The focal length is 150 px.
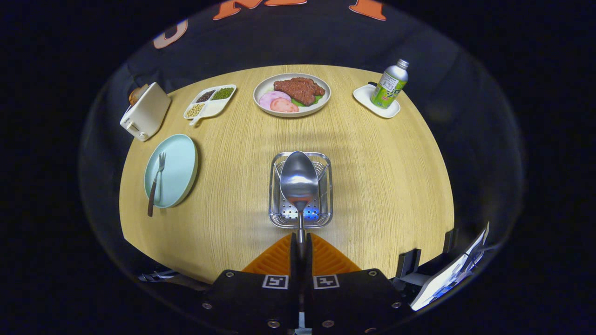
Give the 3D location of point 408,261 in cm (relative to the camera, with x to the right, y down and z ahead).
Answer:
(23.1, 21.9, 21.4)

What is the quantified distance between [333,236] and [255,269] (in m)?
0.21

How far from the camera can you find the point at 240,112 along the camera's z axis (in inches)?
14.11

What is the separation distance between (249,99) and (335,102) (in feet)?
0.81

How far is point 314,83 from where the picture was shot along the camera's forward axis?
0.36m

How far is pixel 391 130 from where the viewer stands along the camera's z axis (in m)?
0.34

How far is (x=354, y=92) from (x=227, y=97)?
1.252 feet

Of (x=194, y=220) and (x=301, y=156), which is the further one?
(x=194, y=220)

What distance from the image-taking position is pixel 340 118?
35.0cm

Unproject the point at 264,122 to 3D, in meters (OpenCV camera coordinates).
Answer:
(-0.090, -0.143, 0.344)

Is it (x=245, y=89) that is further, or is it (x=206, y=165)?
(x=245, y=89)

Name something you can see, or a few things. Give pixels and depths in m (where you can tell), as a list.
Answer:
- fork (151,202)
- round pale plate (179,163): 0.298 m
- holder (326,204)
- spoon (299,181): 0.155 m

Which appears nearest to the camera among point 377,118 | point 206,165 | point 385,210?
point 385,210

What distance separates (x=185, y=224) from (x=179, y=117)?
0.41m

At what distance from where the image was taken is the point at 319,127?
1.113 feet

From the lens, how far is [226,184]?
29.3cm

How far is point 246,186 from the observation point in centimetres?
29.1

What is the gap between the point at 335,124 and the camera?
344 millimetres
